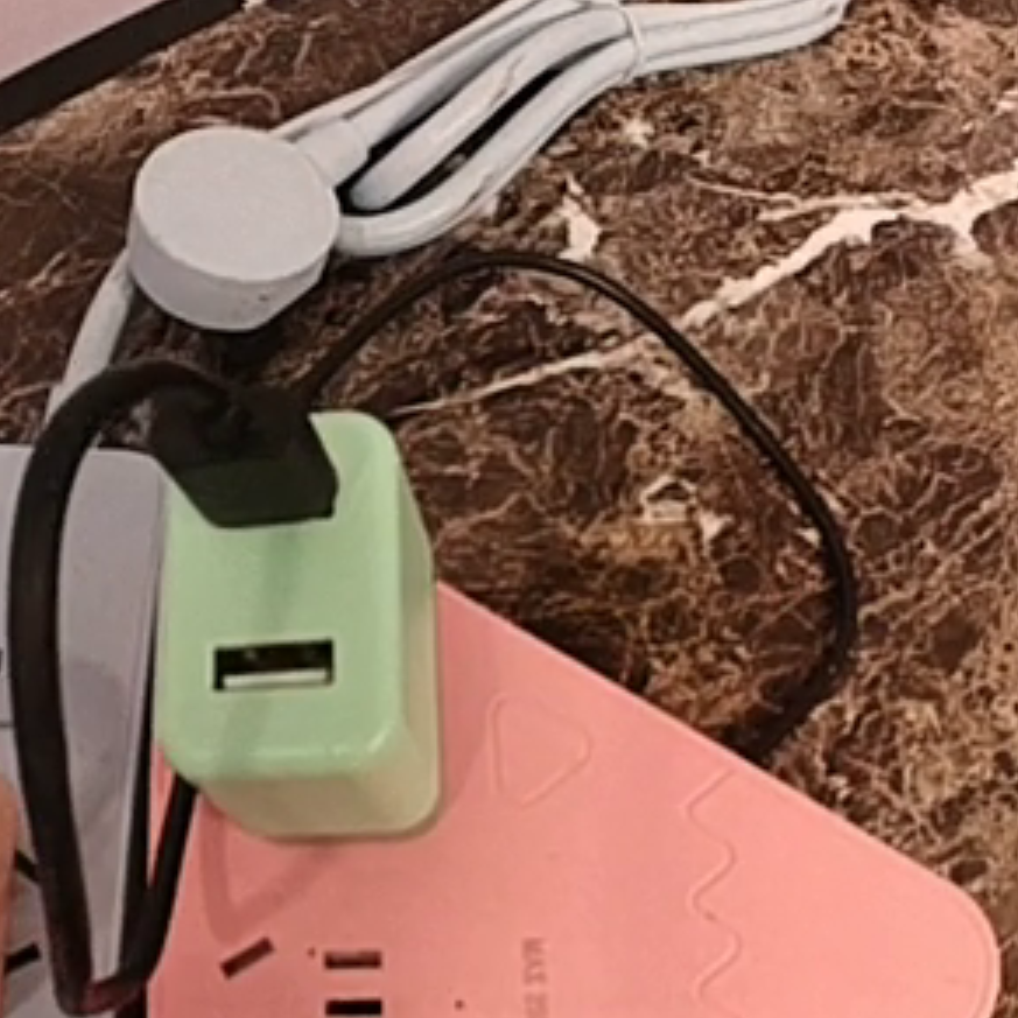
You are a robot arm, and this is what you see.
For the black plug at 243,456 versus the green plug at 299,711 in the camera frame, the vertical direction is up.
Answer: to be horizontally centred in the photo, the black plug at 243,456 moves right.
